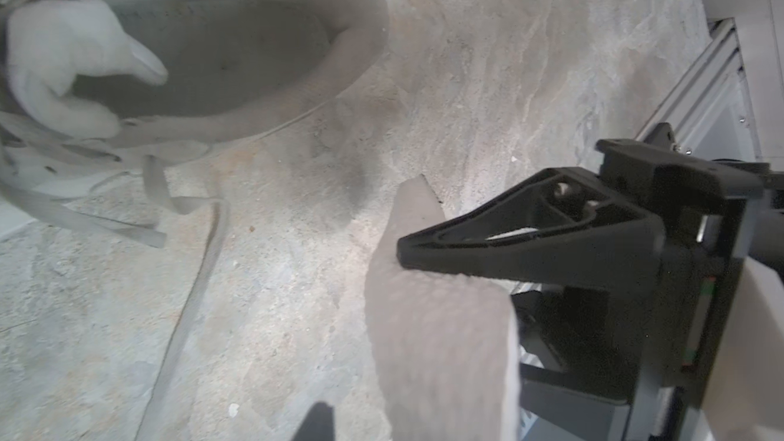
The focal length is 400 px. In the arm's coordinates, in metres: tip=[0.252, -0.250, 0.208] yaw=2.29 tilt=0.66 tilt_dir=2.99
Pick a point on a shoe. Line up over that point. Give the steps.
Shoe: at (237, 20)
Going straight down, the gripper lands at: (241, 255)
Offset right in the picture ≈ -0.001 m
Offset up in the picture ≈ 0.140 m
Picture right, in the arm's axes = (cos(yaw), sin(yaw)) = (cos(2.29), sin(2.29)) = (-0.659, 0.752)
Picture up, in the arm's axes = (-sin(yaw), cos(yaw)) = (-0.752, -0.659)
Move = offset right × picture right + offset up × picture up = -0.001 × (-0.659, 0.752) + 0.140 × (-0.752, -0.659) = (-0.105, -0.093) m
New position = tip + move = (0.252, -0.250) + (-0.105, -0.093) = (0.147, -0.343) m
Distance to move = √((-0.105)² + (-0.093)²) = 0.140 m
Lined up before the move (within 0.02 m)? 0.140 ≥ 0.02, so no
